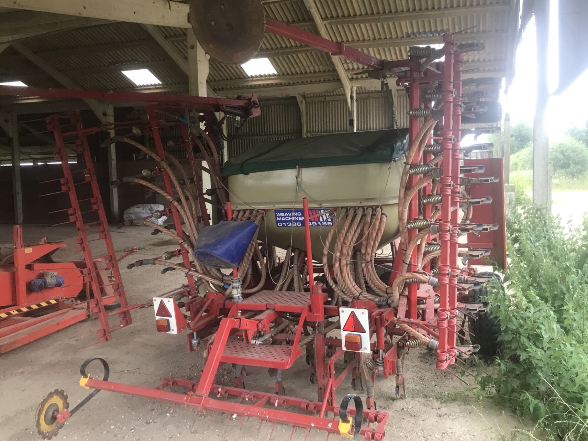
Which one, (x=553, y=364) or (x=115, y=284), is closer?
(x=553, y=364)

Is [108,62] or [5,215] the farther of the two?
[5,215]

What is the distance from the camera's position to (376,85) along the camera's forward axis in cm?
1280

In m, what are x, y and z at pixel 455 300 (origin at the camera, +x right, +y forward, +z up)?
(1.18, 3.10, -0.59)

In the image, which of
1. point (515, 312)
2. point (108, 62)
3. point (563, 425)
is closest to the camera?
point (563, 425)

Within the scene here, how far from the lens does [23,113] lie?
55.7 feet

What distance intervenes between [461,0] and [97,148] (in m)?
16.4

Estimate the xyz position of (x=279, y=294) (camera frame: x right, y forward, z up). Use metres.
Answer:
(-0.13, 3.88, -0.68)

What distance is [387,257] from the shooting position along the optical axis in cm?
510

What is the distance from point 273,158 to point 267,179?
211 mm

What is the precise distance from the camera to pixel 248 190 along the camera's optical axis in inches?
161

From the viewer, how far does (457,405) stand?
354 centimetres

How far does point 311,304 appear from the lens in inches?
131

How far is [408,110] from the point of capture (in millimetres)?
3164

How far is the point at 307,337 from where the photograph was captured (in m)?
3.49

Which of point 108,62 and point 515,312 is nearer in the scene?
point 515,312

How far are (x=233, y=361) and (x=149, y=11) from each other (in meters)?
5.51

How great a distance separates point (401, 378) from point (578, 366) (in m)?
1.36

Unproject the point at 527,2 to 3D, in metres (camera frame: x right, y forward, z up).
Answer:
(3.74, 6.66, 3.50)

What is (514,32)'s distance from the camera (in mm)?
8796

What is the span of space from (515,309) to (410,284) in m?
1.19

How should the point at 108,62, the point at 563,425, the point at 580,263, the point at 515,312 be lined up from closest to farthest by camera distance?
the point at 563,425
the point at 515,312
the point at 580,263
the point at 108,62

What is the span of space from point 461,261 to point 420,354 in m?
1.13
